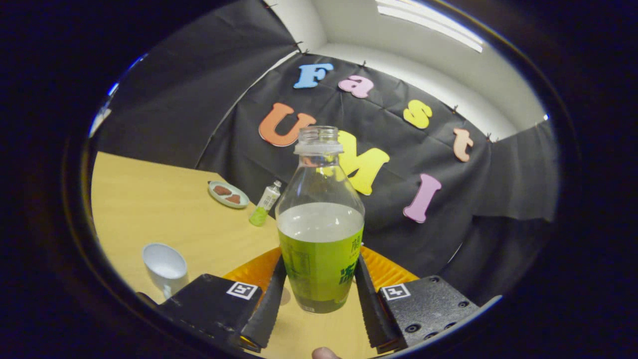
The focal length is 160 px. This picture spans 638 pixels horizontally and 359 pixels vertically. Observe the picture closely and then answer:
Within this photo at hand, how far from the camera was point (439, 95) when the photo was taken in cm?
81.6

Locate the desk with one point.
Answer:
(164, 209)

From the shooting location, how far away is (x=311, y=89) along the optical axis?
0.891m

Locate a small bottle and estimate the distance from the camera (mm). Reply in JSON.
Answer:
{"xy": [265, 204], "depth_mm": 560}

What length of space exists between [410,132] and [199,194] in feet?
3.618

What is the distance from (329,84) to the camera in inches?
34.85

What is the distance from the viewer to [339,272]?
0.317 feet

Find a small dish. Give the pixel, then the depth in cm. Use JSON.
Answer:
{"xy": [228, 194], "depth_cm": 60.2}

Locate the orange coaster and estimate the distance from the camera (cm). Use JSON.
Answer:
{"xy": [384, 271], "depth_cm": 9.0}

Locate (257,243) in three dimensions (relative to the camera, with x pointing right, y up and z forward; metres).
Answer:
(-0.220, -0.234, 0.471)

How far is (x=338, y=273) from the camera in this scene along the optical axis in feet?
0.316

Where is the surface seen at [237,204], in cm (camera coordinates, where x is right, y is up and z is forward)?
(-34.8, -9.8, 57.4)

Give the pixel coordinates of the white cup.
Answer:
(164,268)

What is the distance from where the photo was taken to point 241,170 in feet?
2.719

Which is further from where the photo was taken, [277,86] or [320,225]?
[277,86]

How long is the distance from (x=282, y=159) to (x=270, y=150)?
3.97 inches

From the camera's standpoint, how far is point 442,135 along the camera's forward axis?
2.475 ft

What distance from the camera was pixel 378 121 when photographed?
81.4 cm

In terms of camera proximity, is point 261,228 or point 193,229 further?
point 261,228

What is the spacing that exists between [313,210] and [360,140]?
80.2 centimetres

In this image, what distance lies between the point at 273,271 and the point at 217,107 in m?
1.177

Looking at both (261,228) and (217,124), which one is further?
(217,124)
